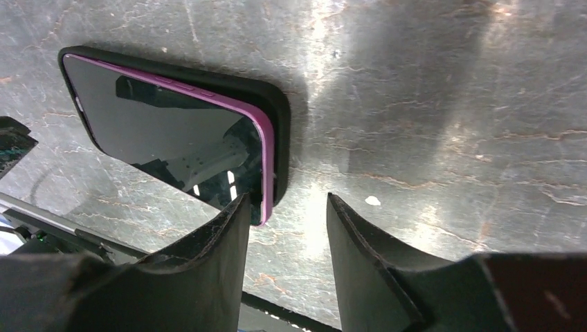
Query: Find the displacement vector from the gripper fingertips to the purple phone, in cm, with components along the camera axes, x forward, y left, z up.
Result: 0.8, 5.3, 3.5
